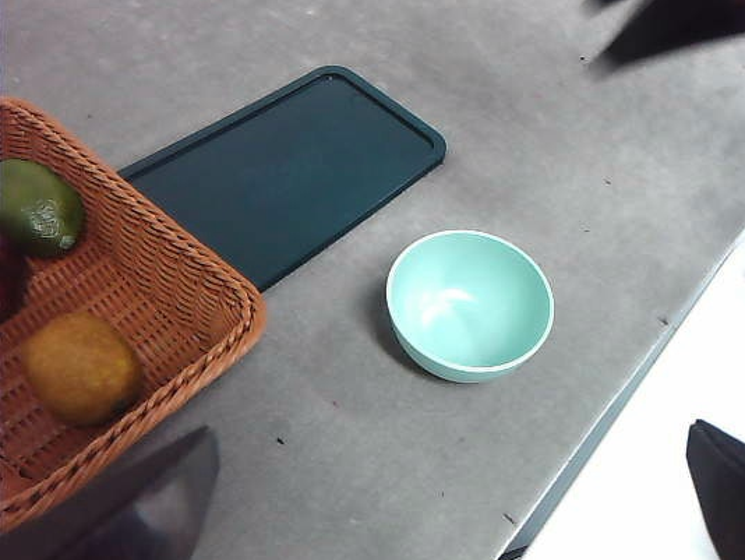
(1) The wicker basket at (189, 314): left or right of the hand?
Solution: left
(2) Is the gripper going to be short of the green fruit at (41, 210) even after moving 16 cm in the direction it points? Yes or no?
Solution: yes
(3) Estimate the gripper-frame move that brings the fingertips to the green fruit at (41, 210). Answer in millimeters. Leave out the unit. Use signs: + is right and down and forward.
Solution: [-275, 28, 307]
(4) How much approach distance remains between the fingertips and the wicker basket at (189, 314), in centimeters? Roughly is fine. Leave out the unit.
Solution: 30
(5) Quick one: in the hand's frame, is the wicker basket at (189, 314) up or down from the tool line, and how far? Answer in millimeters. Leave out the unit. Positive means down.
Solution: 99
